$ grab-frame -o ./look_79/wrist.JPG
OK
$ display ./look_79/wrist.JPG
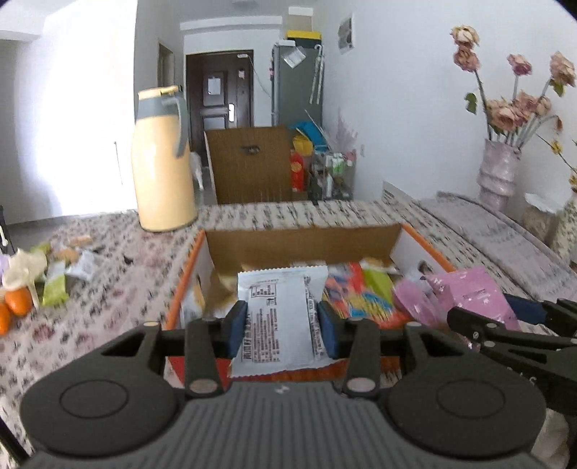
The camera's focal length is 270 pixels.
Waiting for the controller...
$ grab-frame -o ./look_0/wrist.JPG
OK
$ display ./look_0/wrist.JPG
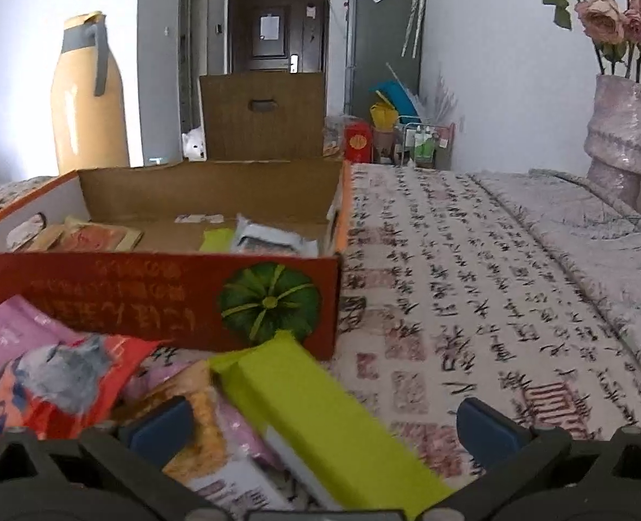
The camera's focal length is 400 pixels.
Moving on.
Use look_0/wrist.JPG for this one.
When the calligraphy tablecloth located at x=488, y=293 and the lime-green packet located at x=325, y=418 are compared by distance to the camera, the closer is the lime-green packet.
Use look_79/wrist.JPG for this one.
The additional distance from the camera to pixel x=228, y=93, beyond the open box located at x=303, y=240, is 369.2 centimetres.
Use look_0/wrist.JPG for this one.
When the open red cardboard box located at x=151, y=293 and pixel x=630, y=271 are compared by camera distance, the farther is pixel x=630, y=271.
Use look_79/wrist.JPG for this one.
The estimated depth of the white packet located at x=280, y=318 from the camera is 14.0 centimetres.
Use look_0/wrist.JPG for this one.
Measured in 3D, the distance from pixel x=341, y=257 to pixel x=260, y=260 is 4.1 centimetres.
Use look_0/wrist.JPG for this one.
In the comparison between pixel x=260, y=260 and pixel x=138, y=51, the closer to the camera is pixel x=260, y=260.
